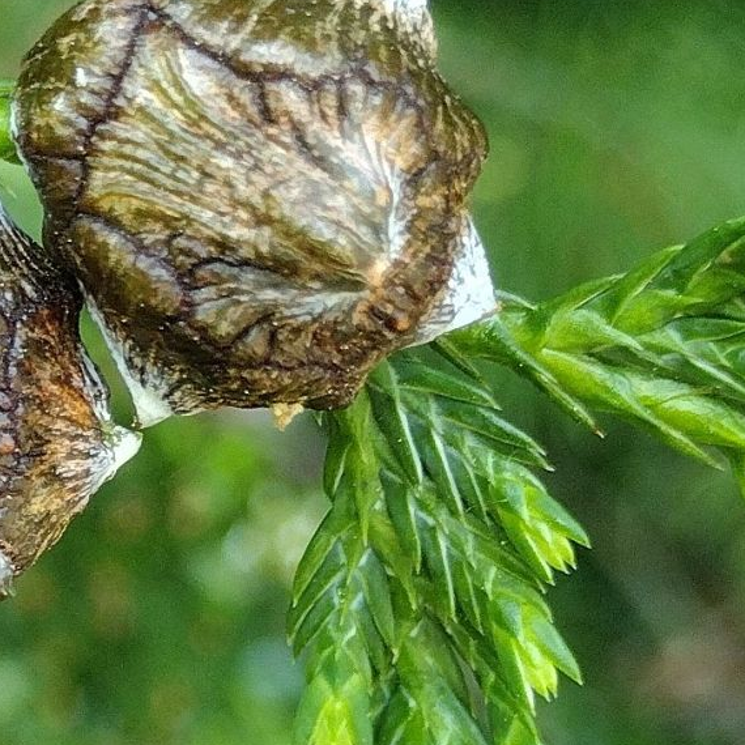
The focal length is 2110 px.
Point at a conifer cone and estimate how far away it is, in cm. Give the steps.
Location: (255, 177)
Edges: (88, 1), (409, 340)
Apparent span = sqrt((409 - 88)^2 + (340 - 1)^2) = 467 px
Actual span: about 1.2 cm
Distance from the camera = focal length * actual span / apparent span = 2110 * 1.2 / 467 = 5.4 cm
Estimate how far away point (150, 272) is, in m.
0.05
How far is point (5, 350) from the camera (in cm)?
5.5
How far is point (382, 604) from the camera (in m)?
0.07
